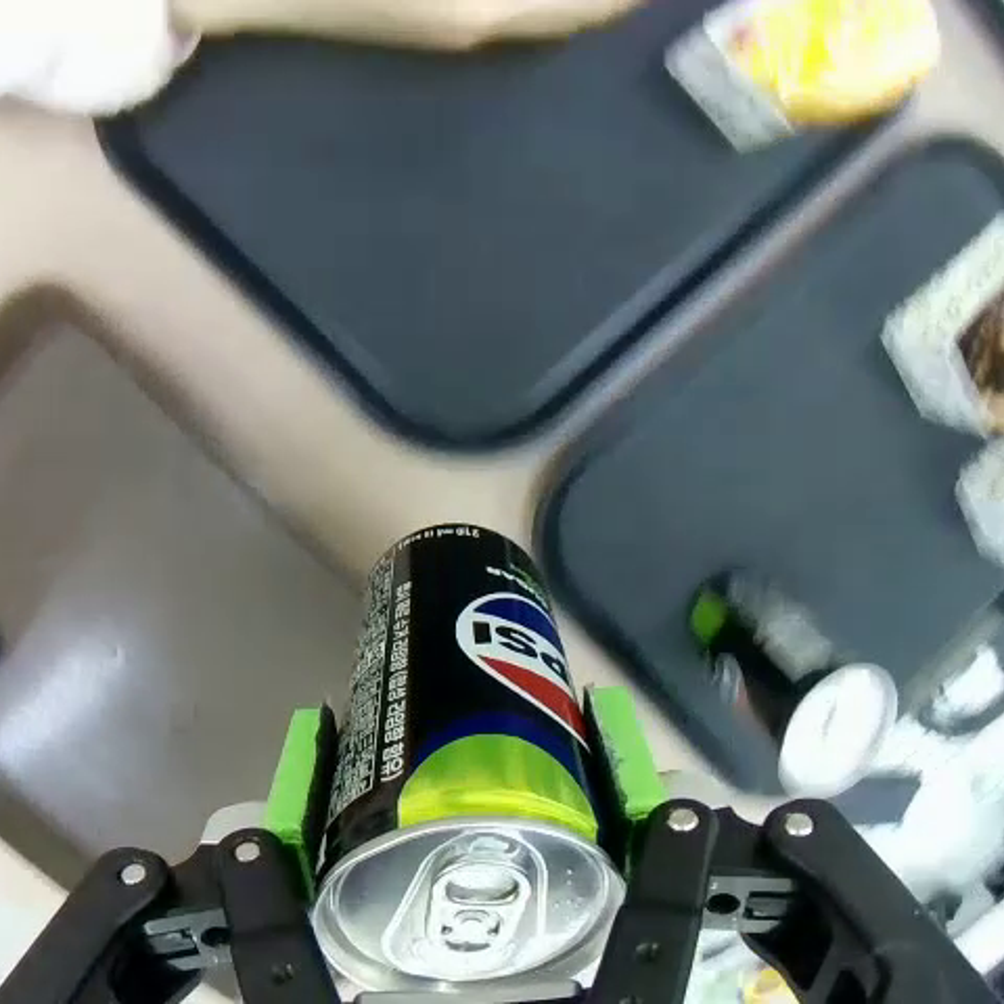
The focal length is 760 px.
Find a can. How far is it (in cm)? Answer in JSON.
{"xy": [469, 873], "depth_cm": 10.8}
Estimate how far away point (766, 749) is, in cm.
37.7
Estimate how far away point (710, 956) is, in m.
0.578
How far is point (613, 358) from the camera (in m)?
0.315
